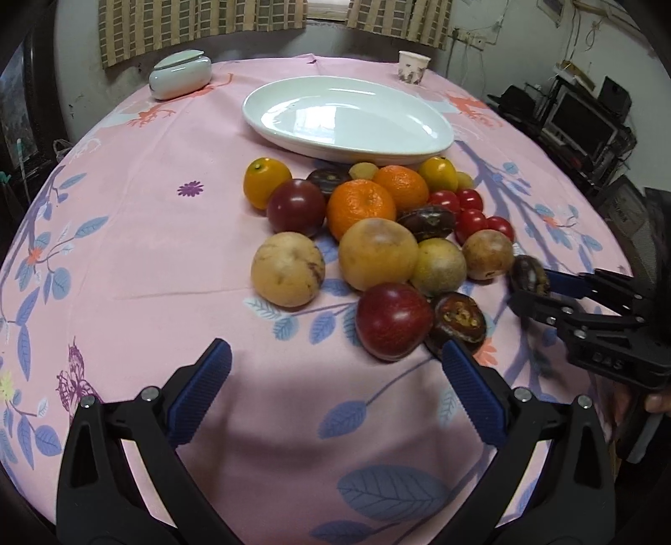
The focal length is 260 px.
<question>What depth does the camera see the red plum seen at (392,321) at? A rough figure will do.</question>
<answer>4 in</answer>
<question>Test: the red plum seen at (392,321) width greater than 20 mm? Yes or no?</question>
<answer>yes</answer>
